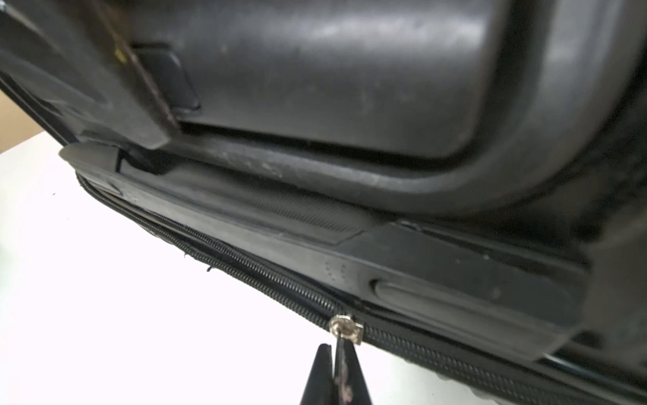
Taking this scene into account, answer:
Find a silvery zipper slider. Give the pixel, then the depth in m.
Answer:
(345, 329), 0.103 m

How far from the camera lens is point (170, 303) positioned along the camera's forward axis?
235mm

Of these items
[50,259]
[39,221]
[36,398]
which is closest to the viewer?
[36,398]

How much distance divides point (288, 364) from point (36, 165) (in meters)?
0.49

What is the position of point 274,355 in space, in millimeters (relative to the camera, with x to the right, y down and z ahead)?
(-37, 107, 196)

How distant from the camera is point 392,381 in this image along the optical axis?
0.578 ft

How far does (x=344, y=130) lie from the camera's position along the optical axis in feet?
0.19

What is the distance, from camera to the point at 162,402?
187 millimetres

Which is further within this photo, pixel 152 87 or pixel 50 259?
pixel 50 259

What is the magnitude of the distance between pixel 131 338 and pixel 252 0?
262 millimetres

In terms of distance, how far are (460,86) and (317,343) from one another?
0.19 metres

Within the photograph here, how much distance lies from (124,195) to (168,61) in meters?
0.09

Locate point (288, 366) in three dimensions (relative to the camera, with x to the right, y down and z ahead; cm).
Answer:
(-2.5, 11.1, 19.1)

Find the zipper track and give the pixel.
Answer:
[478,374]

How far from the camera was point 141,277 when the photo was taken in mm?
255

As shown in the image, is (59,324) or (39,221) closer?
(59,324)

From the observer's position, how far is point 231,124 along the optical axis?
0.07 m

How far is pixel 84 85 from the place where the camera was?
6.6cm

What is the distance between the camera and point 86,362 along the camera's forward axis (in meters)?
0.21
